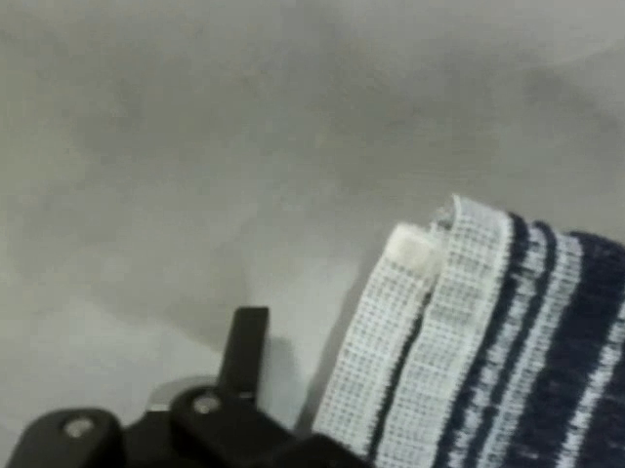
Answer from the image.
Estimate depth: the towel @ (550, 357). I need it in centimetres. 16.7 cm
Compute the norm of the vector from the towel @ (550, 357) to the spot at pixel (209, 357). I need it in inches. 3.2 in
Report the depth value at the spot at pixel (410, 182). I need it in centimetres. 17.1 cm
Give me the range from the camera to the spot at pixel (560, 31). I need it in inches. 6.6 in
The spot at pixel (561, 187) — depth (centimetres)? 17.6 cm
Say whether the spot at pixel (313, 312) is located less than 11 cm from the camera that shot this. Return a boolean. false
